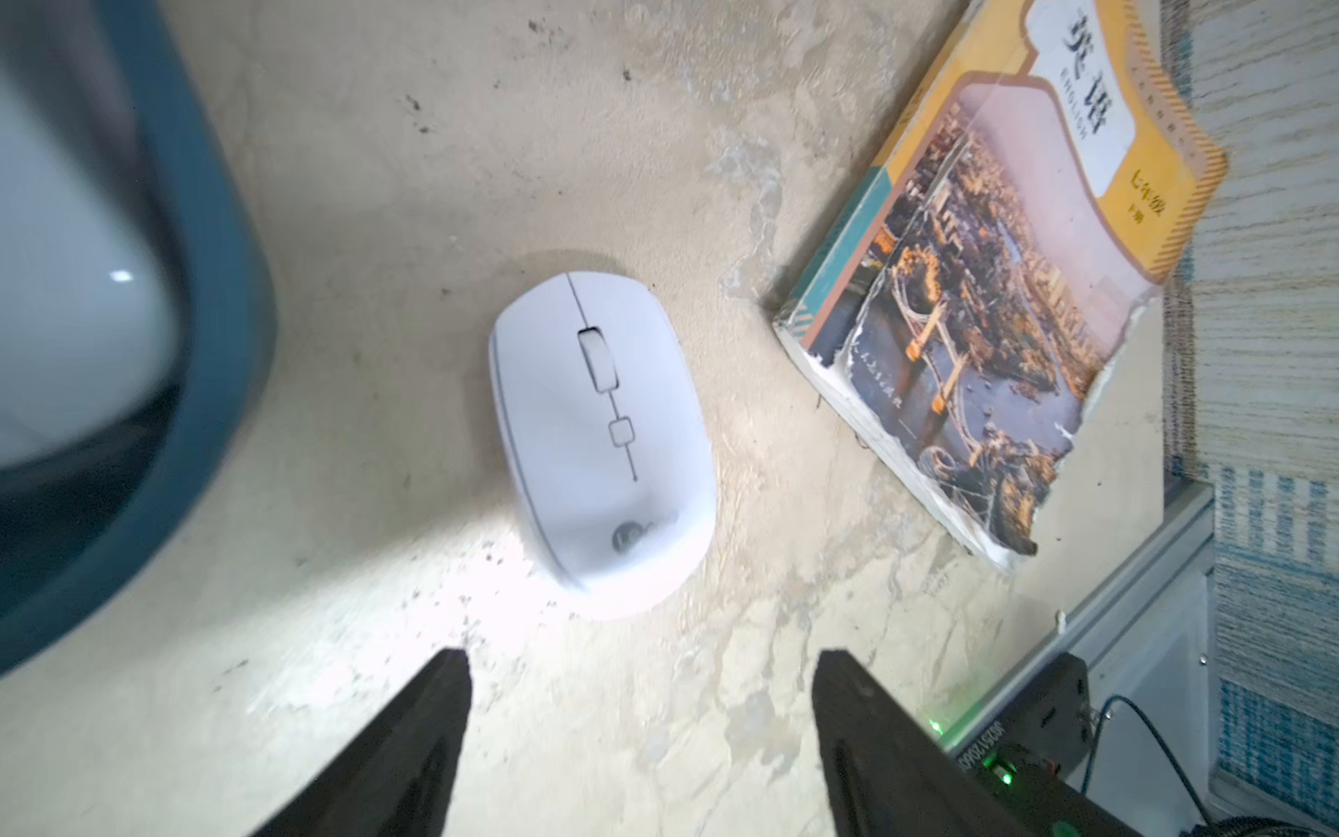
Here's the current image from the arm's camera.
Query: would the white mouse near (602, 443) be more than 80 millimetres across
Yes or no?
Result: No
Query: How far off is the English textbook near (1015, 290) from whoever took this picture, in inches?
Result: Depth: 8.4 inches.
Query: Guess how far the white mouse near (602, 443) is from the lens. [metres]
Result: About 0.125 metres.
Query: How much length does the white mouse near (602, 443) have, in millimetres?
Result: Estimated 91 millimetres.
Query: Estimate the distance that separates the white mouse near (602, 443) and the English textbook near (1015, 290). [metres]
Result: roughly 0.209 metres
